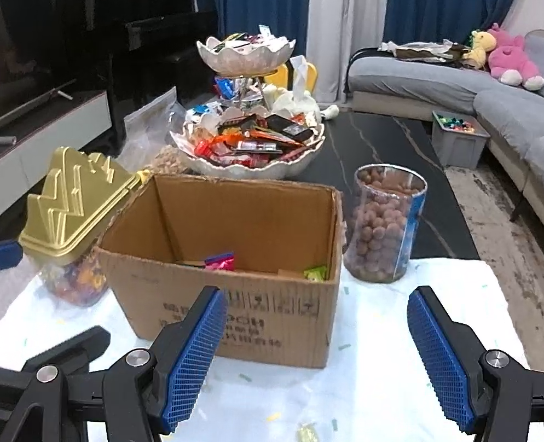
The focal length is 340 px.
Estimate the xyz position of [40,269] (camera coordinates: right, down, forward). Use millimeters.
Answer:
(-341, 76, 407)

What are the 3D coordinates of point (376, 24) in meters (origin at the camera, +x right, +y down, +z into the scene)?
(0.770, -1.517, 2.197)

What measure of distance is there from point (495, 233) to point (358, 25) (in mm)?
1928

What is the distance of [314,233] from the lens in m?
0.413

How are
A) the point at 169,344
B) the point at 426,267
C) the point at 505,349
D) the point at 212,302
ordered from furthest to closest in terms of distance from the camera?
the point at 426,267 → the point at 505,349 → the point at 212,302 → the point at 169,344

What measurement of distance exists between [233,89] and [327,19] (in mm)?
1698

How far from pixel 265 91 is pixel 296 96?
0.138m

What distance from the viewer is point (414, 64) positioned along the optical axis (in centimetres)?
172.5

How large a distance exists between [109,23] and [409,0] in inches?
83.28

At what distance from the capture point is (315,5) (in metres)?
2.126

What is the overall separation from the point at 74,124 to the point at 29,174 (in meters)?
0.354

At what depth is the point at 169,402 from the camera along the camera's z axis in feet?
0.241

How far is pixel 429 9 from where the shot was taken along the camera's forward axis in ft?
6.485

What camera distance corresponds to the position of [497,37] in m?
1.814

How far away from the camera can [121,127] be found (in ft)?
5.882

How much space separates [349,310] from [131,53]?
1879mm

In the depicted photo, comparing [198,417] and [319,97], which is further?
[319,97]

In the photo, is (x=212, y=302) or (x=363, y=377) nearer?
(x=212, y=302)

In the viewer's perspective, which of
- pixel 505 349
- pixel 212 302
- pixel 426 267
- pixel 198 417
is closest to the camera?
pixel 212 302

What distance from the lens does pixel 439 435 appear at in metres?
0.265

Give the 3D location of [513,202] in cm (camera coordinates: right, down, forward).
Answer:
(112.1, -7.3, 128.7)

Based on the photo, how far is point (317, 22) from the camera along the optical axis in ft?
7.207

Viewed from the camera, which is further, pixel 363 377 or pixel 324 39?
pixel 324 39
